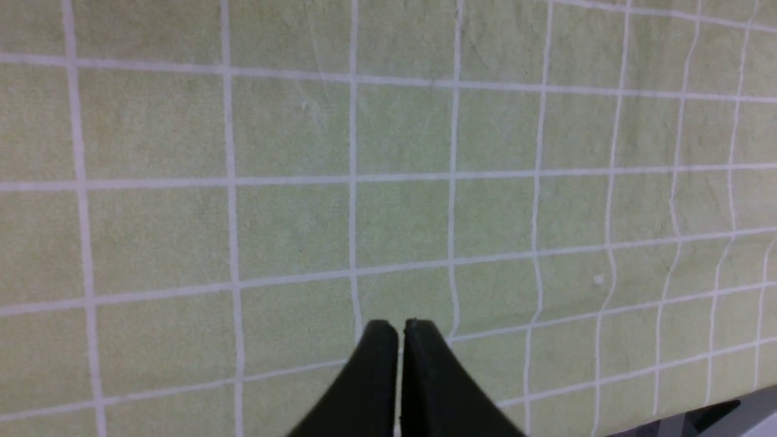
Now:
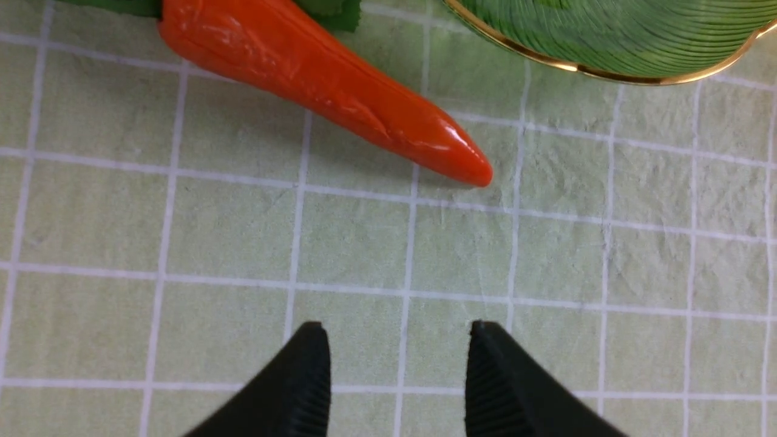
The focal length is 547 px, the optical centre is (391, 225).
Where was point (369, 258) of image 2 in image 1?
[172, 26]
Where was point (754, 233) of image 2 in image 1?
[614, 2]
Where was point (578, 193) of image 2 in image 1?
out of view
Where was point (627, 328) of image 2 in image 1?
[480, 105]
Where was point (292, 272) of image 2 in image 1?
[69, 45]
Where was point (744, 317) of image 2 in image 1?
[597, 92]
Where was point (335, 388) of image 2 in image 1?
[150, 184]
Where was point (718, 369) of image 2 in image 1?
[569, 145]
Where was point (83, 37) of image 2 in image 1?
out of view
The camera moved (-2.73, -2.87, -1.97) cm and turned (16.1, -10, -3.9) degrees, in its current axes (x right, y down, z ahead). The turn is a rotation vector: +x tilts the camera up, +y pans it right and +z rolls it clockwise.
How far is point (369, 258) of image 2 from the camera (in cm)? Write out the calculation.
In image 1: (172, 26)
Lens distortion: small
With the camera's turn undone = (172, 26) rotated by (-16.1, 10, 3.9) degrees = (294, 184)
Shift in x = 294 - 369 = -75 px
Pixels from centre = 294 - 391 = -97 px
Depth = (focal length * move right - pixels from centre * move ahead) / shift = (547 * (-2.73) - (-97) * (-1.97)) / (-75) = (-1493.31 - 191.09) / (-75) = -1684.4 / (-75) = 22.5 cm
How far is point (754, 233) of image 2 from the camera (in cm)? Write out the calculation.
In image 1: (614, 2)
Lens distortion: small
With the camera's turn undone = (614, 2) rotated by (-16.1, 10, 3.9) degrees = (725, 174)
Shift in y = 174 - 233 = -59 px
Pixels from centre = 174 - 225 = -51 px
Depth = (focal length * move down - pixels from centre * move ahead) / shift = (547 * (-2.87) - (-51) * (-1.97)) / (-59) = (-1569.89 - 100.47) / (-59) = -1670.36 / (-59) = 28.3 cm
